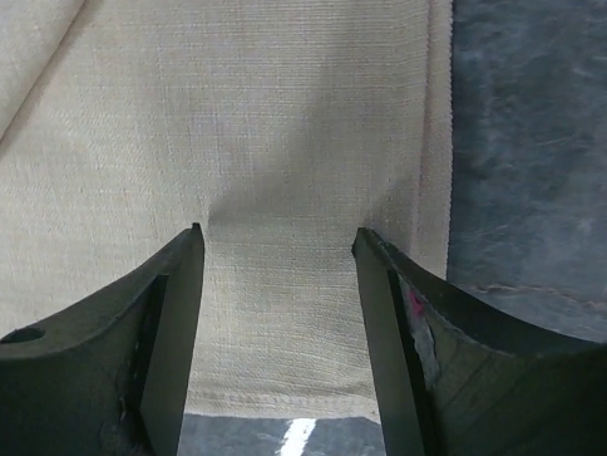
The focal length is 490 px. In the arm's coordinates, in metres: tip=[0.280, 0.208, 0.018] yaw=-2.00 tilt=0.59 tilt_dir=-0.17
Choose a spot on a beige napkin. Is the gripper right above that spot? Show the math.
Beige napkin: at (131, 59)
Where the gripper would land: (284, 230)
Gap right in the picture: about -0.046 m
Gap up in the picture: about 0.054 m
Picture right, in the arm's axes = (cos(yaw), sin(yaw)) = (cos(-2.00), sin(-2.00)) = (-0.416, -0.909)
Picture up, in the arm's axes = (-sin(yaw), cos(yaw)) = (0.909, -0.416)
Move = gap right * picture right + gap up * picture up = -0.046 * (-0.416, -0.909) + 0.054 * (0.909, -0.416) = (0.068, 0.019) m
Target = tip + move = (0.280, 0.208) + (0.068, 0.019) = (0.348, 0.227) m
Distance to move = sqrt(0.068^2 + 0.019^2) = 0.071 m
Lined up (within 0.02 m)? 0.071 >= 0.02, so no
